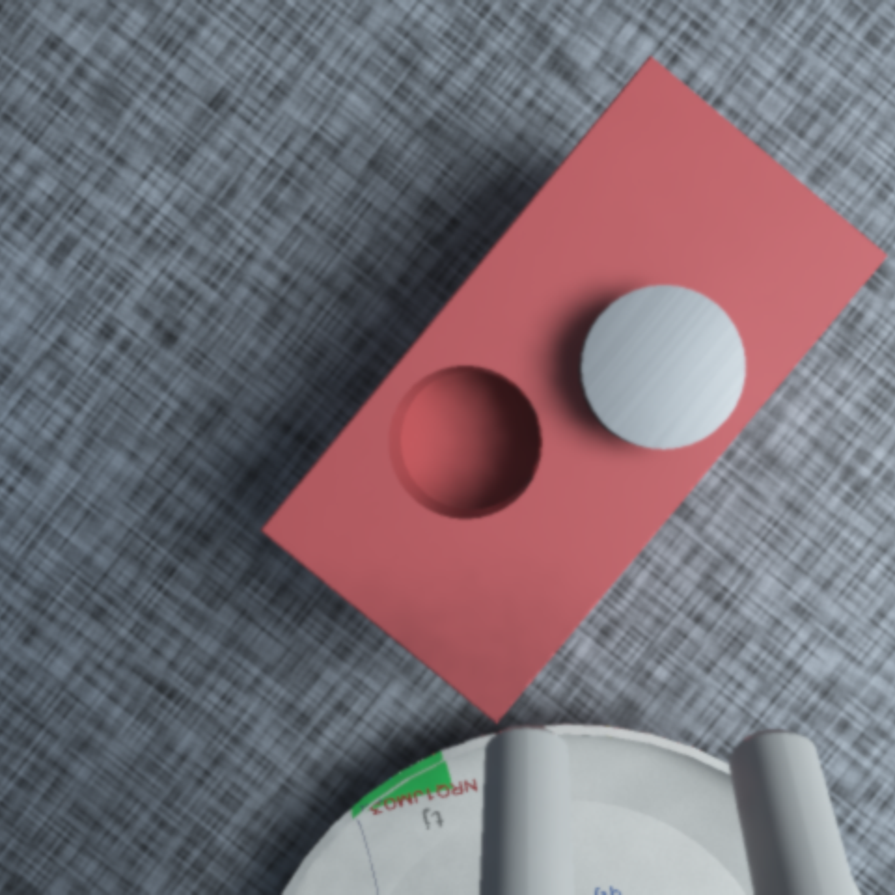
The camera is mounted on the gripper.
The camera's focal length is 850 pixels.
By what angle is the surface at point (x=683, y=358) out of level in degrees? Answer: 0
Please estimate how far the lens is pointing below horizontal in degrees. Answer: 85
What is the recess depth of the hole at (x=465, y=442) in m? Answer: 0.018
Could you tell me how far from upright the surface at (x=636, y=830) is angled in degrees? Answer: 90
